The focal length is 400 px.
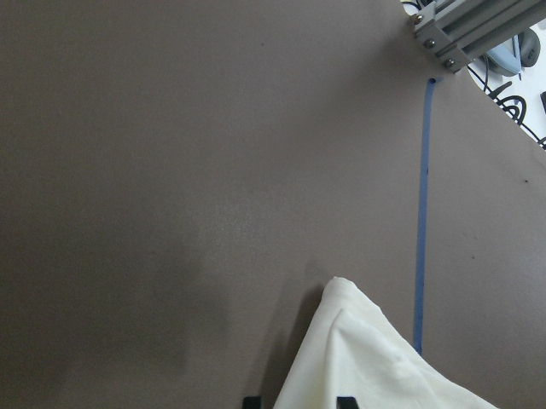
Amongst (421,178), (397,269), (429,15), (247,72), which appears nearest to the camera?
(247,72)

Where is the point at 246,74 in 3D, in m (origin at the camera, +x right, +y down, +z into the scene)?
(-0.017, -0.084, 0.251)

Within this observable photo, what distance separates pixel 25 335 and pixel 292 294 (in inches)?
5.13

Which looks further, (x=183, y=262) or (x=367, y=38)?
(x=367, y=38)

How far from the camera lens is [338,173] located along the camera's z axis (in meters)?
0.276

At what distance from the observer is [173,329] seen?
18.3 cm

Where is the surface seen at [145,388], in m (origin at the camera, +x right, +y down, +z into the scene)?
(-0.055, 0.078, 0.170)

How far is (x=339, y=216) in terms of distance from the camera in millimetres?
266

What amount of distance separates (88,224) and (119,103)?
64 mm

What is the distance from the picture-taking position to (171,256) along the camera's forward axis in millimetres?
192

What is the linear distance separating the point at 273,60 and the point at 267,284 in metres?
0.151

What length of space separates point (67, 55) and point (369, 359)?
0.727 ft

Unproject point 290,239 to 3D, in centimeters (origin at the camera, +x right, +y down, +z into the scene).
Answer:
(1.0, 2.0, 23.7)

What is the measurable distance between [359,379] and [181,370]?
4.00 inches

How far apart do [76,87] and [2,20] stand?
0.132ft

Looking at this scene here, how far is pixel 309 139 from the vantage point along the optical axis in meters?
0.268

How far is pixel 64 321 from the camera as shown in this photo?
6.27 inches

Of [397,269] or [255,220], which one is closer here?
[255,220]

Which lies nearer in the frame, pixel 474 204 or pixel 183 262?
pixel 183 262

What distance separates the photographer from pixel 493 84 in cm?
73.0

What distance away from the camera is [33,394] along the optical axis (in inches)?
5.79

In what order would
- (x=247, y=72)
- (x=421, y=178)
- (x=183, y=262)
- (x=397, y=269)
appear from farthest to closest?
(x=421, y=178) → (x=397, y=269) → (x=247, y=72) → (x=183, y=262)

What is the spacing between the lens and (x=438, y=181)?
13.76 inches
